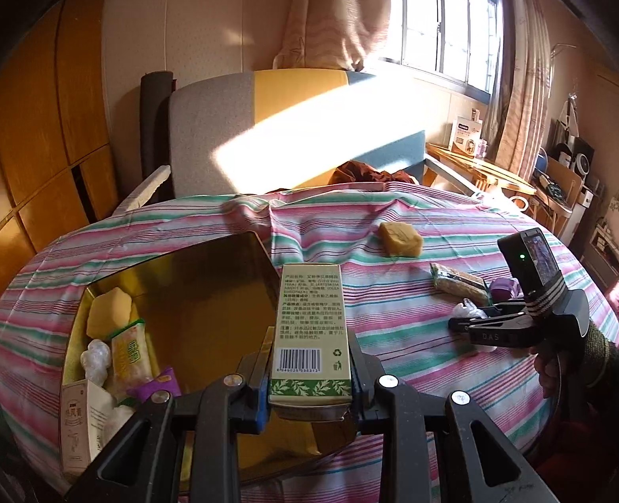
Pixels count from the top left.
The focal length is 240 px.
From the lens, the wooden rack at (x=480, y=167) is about 94.6 cm away.
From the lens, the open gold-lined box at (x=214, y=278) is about 32.2 cm away.
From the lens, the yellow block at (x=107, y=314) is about 22.2 cm away.
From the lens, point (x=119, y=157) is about 99.7 cm away.
